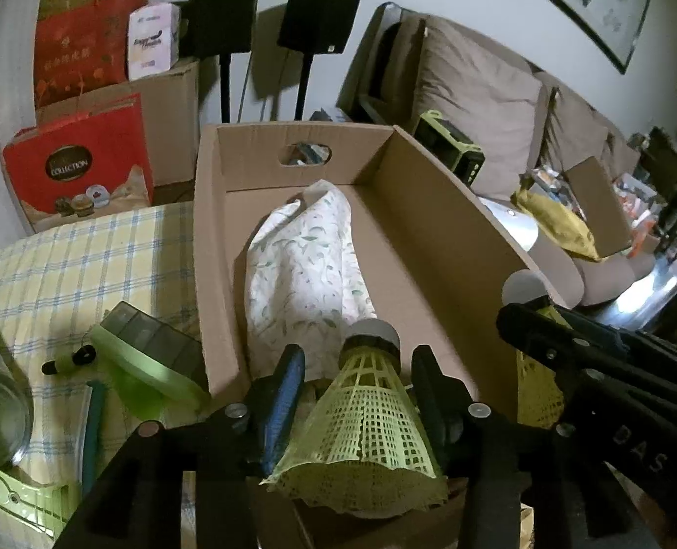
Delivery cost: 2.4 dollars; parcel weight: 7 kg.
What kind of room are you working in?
It looks like a living room in a home.
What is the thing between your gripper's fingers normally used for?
It is a shuttlecock, which is hit back and forth with rackets in badminton.
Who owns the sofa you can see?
I can't tell from the photo.
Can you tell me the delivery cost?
2.4 dollars.
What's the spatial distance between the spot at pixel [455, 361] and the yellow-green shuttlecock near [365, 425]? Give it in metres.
About 0.191 m.
